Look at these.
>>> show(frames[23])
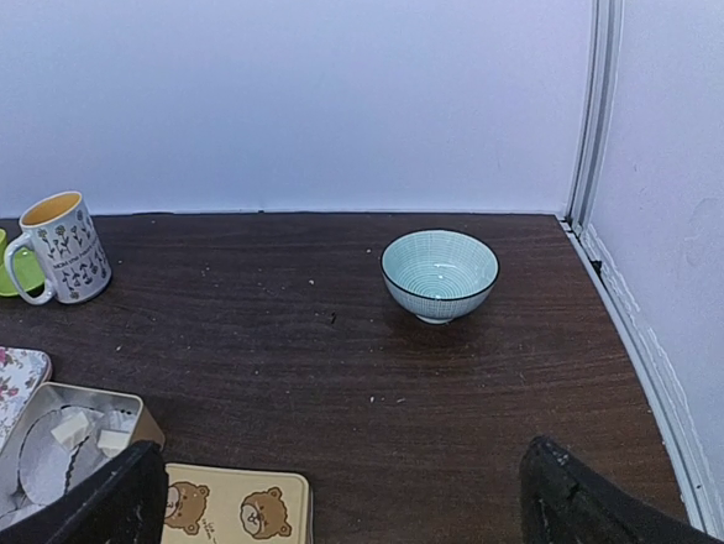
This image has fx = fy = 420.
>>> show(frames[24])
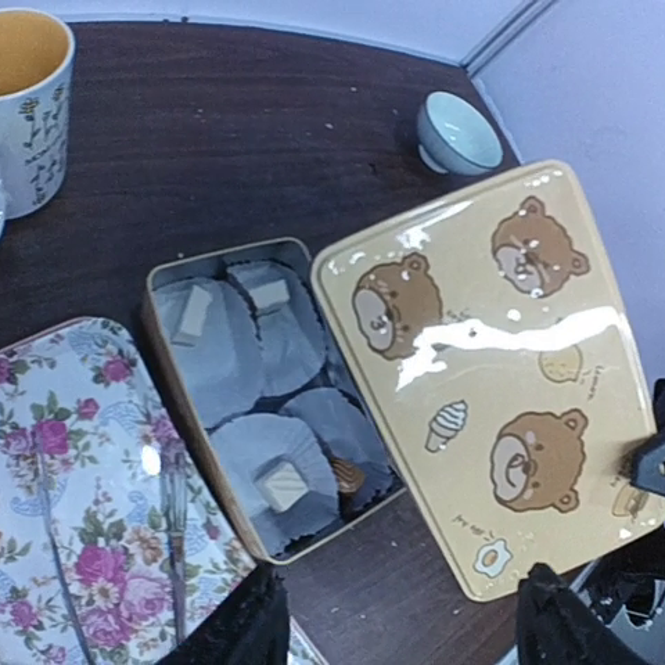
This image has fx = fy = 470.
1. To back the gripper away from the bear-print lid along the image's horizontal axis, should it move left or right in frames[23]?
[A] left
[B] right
B
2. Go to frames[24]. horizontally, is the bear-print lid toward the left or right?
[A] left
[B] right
B
